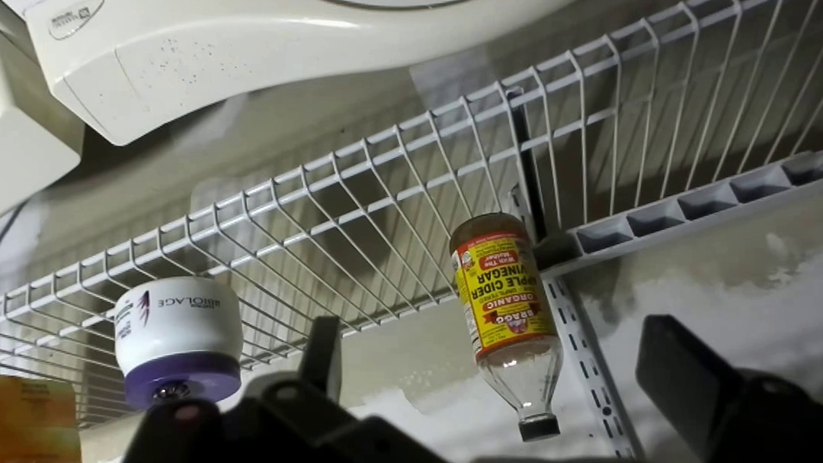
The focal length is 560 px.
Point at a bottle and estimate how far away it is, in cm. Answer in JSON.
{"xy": [507, 296], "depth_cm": 44.9}
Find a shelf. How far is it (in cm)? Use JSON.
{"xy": [335, 174], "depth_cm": 40.2}
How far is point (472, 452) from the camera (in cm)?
60.9
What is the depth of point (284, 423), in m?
0.106
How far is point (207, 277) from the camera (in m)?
0.484
